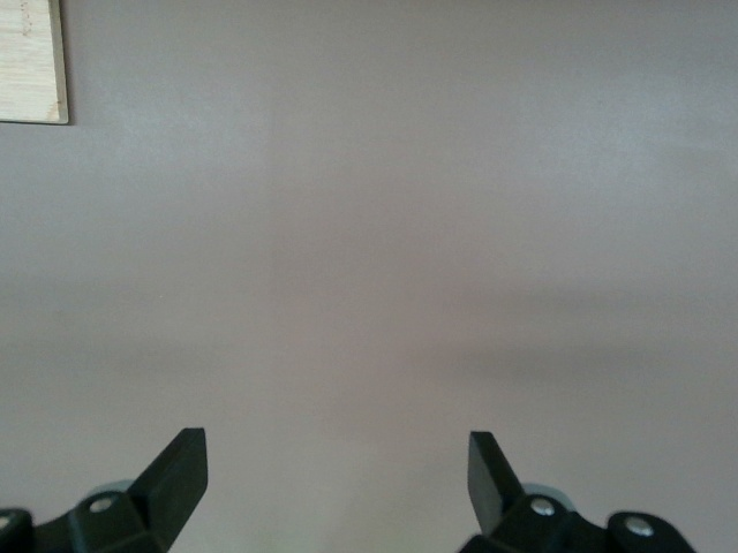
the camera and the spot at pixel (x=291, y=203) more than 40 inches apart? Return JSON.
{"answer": false}

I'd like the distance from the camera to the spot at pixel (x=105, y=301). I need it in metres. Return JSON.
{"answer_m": 0.562}

